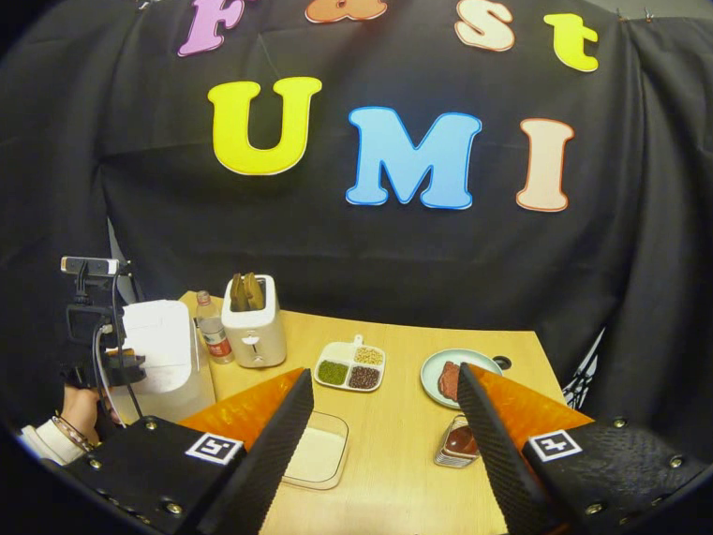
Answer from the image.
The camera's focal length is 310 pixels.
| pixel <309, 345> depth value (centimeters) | 73.5 |
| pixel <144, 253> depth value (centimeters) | 82.2 |
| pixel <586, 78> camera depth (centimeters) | 52.9 |
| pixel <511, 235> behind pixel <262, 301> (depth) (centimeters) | 12.0 |
